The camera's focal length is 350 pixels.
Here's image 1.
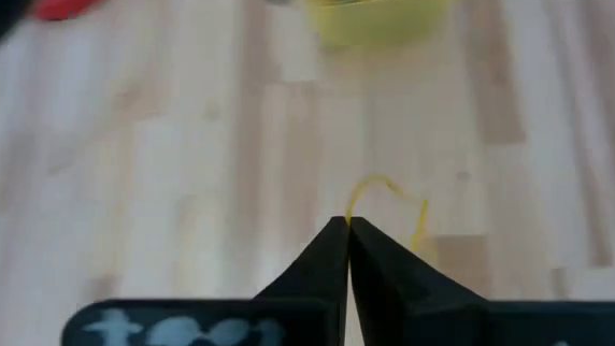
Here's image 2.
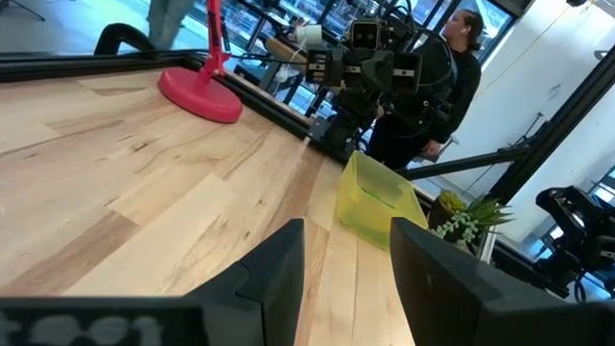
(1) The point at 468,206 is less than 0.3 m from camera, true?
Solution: nope
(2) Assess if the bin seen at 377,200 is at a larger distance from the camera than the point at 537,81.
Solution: nope
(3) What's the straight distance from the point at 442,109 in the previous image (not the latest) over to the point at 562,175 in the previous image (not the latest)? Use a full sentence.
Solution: The segment joining the point at 442,109 in the previous image (not the latest) and the point at 562,175 in the previous image (not the latest) has a length of 0.106 m.
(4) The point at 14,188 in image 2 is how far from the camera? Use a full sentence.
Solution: Relative to the camera, the point at 14,188 in image 2 sits at a depth of 0.281 m.
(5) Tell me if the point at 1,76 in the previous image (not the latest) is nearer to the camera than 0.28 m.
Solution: nope
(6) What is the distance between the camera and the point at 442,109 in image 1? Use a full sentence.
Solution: The camera is separated from the point at 442,109 in image 1 by 0.291 m.
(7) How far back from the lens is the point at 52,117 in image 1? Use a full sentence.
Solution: The distance from the camera to the point at 52,117 in image 1 is 0.353 m.
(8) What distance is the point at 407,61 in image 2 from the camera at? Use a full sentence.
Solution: The camera's distance to the point at 407,61 in image 2 comes out to 0.543 m.
